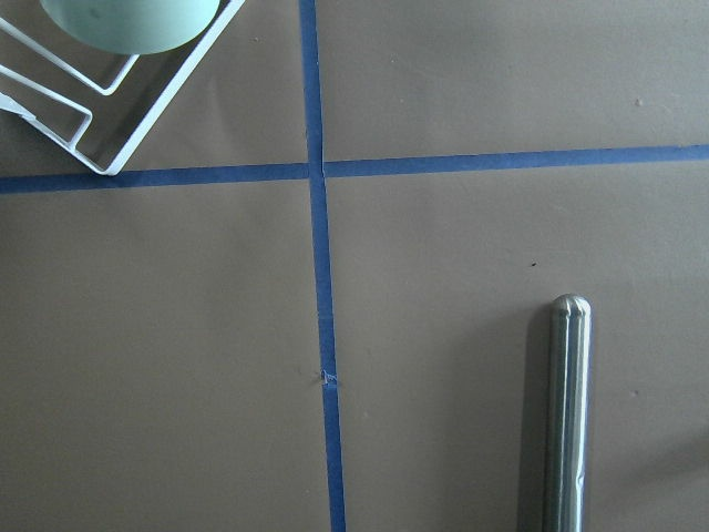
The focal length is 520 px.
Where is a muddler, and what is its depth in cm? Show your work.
Position in the image: (558, 421)
Endpoints: (548, 412), (588, 414)
Size in pixels = sqrt((588 - 548)^2 + (414 - 412)^2) = 40 px
Actual size: about 2.5 cm
Depth = focal length * actual size / size in pixels = 520 * 2.5 / 40 = 32.5 cm
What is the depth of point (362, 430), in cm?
33.8
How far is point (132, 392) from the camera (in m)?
0.33
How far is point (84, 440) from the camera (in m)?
0.33
